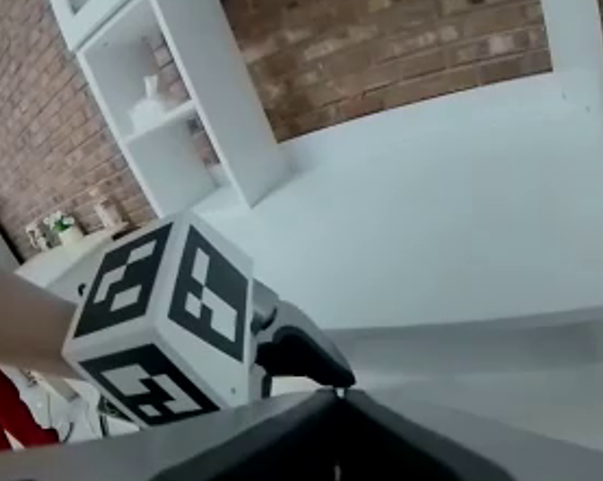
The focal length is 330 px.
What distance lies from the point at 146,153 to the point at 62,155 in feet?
3.01

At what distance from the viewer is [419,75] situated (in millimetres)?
736

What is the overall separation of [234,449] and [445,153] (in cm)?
63.1

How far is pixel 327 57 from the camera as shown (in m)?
0.79

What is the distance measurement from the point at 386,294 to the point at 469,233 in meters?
0.13

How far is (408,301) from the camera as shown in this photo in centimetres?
30.2

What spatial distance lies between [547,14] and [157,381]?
0.83 m

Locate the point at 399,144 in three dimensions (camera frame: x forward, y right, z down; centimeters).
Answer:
(73.4, 23.1, -22.8)

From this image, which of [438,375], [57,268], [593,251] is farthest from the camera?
[57,268]

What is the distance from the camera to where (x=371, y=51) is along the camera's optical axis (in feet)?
2.44

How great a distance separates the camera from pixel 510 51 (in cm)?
62.1

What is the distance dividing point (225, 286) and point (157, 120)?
67.9 cm

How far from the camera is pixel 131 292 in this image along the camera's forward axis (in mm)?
128

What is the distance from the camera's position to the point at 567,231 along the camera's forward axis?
275 millimetres

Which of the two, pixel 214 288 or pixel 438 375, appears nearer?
pixel 214 288

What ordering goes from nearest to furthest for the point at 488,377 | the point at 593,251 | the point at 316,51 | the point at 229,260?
1. the point at 229,260
2. the point at 593,251
3. the point at 488,377
4. the point at 316,51

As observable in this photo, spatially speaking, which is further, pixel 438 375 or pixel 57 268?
pixel 57 268

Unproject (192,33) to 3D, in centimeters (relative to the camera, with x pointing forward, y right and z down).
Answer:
(62.6, -24.4, -44.3)

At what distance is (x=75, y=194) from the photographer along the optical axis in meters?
1.48

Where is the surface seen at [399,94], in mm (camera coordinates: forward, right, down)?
(780, 251, -381)

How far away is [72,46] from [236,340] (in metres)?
0.89

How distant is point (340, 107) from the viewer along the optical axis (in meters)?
0.85

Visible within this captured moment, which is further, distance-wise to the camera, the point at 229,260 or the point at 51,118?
the point at 51,118
